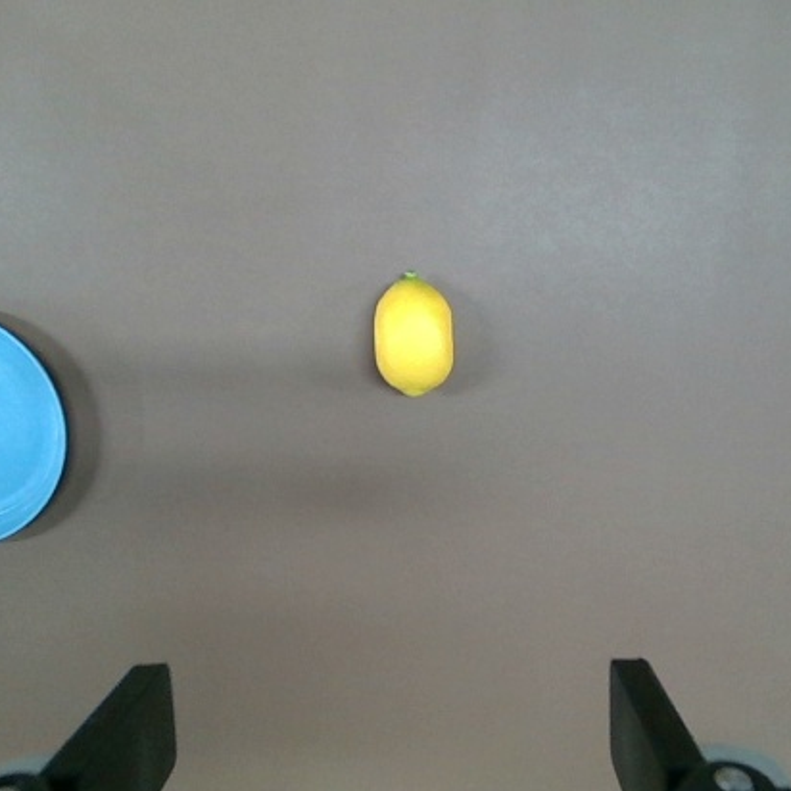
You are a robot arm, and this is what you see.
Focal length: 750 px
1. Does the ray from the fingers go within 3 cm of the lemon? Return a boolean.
false
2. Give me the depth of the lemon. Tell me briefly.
54.1 cm from the camera.
